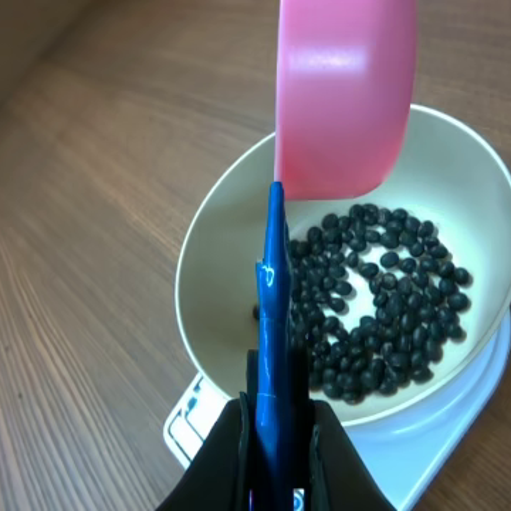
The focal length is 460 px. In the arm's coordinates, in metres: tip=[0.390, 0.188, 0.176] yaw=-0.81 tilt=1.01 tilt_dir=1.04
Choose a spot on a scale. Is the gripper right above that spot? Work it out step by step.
Scale: at (406, 442)
Where the gripper would land: (417, 480)
Offset right in the picture ~ -0.003 m
Offset up in the picture ~ 0.017 m
Picture right, in the arm's axes = (cos(yaw), sin(yaw)) = (cos(-0.81), sin(-0.81)) = (0.689, -0.724)
Picture up, in the arm's axes = (-sin(yaw), cos(yaw)) = (0.724, 0.689)
Move = offset right * picture right + offset up * picture up = -0.003 * (0.689, -0.724) + 0.017 * (0.724, 0.689) = (0.010, 0.014) m
Goal = tip + move = (0.390, 0.188) + (0.010, 0.014) = (0.400, 0.202) m
Distance to move = sqrt(0.010**2 + 0.014**2) = 0.017 m
Lined up (within 0.02 m)? 0.017 < 0.02, so yes
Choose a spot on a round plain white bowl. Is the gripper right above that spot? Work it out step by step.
Round plain white bowl: at (450, 183)
Where the gripper would land: (417, 480)
Offset right in the picture ~ 0.043 m
Offset up in the picture ~ 0.135 m
Picture right, in the arm's axes = (cos(yaw), sin(yaw)) = (cos(-0.81), sin(-0.81)) = (0.689, -0.724)
Picture up, in the arm's axes = (-sin(yaw), cos(yaw)) = (0.724, 0.689)
Move = offset right * picture right + offset up * picture up = 0.043 * (0.689, -0.724) + 0.135 * (0.724, 0.689) = (0.127, 0.062) m
Goal = tip + move = (0.390, 0.188) + (0.127, 0.062) = (0.517, 0.250) m
Distance to move = sqrt(0.127**2 + 0.062**2) = 0.141 m
Lined up (within 0.02 m)? 0.141 >= 0.02, so no
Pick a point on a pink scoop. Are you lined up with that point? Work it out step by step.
Pink scoop: at (347, 37)
Where the gripper would land: (417, 480)
Offset right in the picture ~ 0.027 m (measured parallel to the ground, though from here the point appears left of the landing spot)
Offset up in the picture ~ 0.083 m
Picture right, in the arm's axes = (cos(yaw), sin(yaw)) = (cos(-0.81), sin(-0.81)) = (0.689, -0.724)
Picture up, in the arm's axes = (-sin(yaw), cos(yaw)) = (0.724, 0.689)
Move = offset right * picture right + offset up * picture up = 0.027 * (0.689, -0.724) + 0.083 * (0.724, 0.689) = (0.079, 0.038) m
Goal = tip + move = (0.390, 0.188) + (0.079, 0.038) = (0.469, 0.226) m
Distance to move = sqrt(0.079**2 + 0.038**2) = 0.088 m
Lined up (within 0.02 m)? 0.088 >= 0.02, so no
